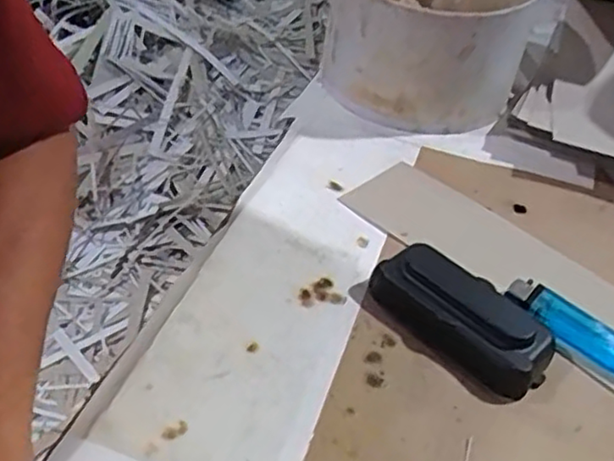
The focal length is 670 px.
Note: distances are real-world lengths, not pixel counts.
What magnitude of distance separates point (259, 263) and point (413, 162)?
17.4cm

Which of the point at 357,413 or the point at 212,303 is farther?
the point at 212,303

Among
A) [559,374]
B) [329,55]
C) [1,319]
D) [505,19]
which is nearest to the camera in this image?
[1,319]

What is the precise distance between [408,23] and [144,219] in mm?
1020

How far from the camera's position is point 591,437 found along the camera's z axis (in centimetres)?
35.5

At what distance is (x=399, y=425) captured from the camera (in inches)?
13.45

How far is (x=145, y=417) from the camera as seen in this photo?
33.3 cm

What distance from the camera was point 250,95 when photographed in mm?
1676

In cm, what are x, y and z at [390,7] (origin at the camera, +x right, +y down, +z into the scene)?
(6.2, -16.6, 49.5)

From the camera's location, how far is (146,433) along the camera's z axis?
12.89 inches

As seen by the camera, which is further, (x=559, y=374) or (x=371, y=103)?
(x=371, y=103)

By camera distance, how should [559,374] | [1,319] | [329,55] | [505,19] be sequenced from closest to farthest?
[1,319] < [559,374] < [505,19] < [329,55]

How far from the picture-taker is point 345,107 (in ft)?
1.897

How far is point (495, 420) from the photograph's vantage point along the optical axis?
14.05 inches

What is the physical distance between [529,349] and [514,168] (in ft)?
0.693

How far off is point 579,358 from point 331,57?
0.317m

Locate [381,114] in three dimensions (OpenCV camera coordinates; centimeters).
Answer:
(6.3, -9.8, 56.2)

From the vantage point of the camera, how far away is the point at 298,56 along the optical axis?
1.785 metres

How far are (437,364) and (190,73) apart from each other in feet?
4.609

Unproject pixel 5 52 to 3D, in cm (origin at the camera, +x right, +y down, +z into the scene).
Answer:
(-14.5, -8.6, 31.7)

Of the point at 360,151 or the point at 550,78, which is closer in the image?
the point at 360,151

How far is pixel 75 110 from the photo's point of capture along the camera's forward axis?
391mm

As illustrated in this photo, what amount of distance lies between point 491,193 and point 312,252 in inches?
6.23
